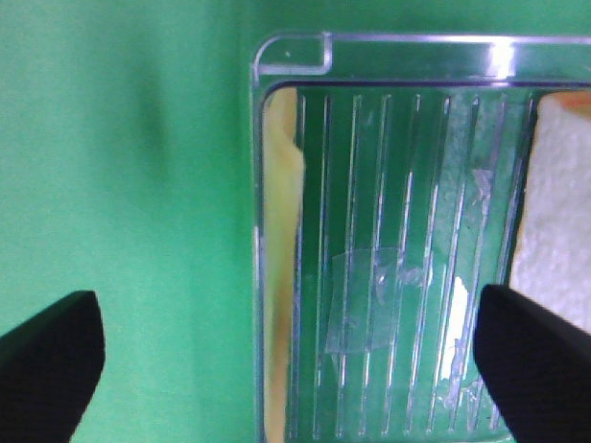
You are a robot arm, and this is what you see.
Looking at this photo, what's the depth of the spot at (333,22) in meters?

Roughly 0.165 m

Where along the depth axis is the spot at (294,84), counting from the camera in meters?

Roughly 0.169 m

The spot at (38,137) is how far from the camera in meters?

Roughly 0.171 m

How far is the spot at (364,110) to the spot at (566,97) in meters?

Roughly 0.070 m

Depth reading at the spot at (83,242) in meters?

Roughly 0.188 m

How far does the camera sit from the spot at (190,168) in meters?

Roughly 0.180 m

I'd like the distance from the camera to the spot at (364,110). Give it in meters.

Roughly 0.177 m

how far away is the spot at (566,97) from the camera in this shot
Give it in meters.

Roughly 0.168 m

